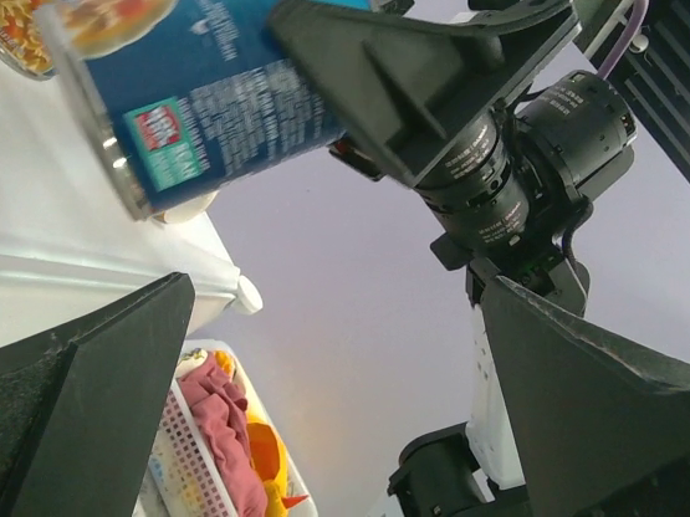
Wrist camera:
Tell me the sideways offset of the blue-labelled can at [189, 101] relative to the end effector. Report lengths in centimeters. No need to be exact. Left: 5cm
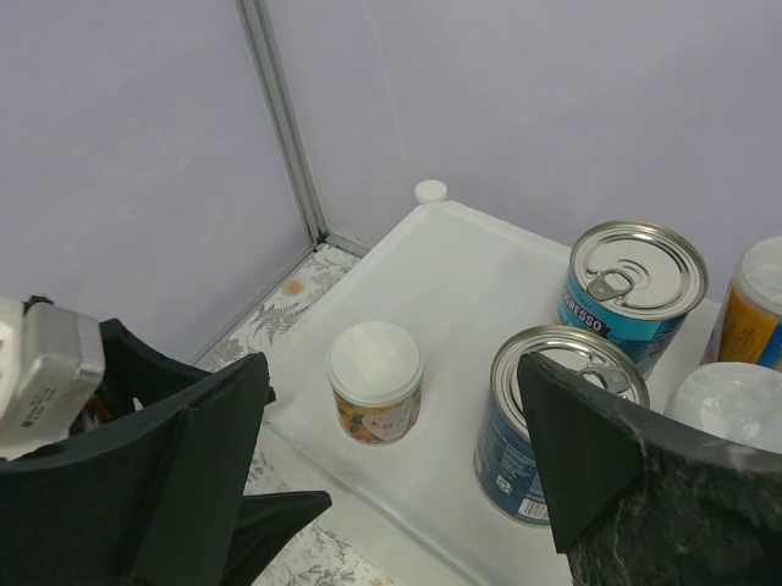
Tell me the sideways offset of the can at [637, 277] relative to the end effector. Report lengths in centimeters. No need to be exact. Right: 16cm
